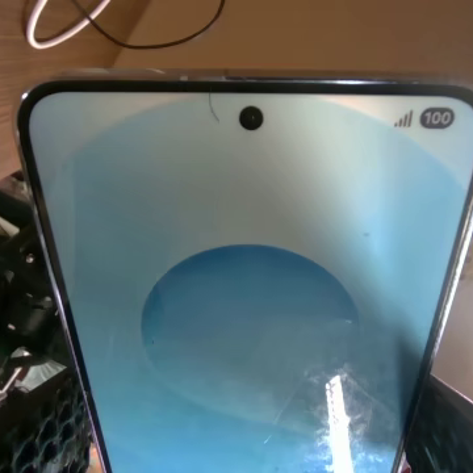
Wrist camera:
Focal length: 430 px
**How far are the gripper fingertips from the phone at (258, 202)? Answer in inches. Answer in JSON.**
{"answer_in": 1.8}

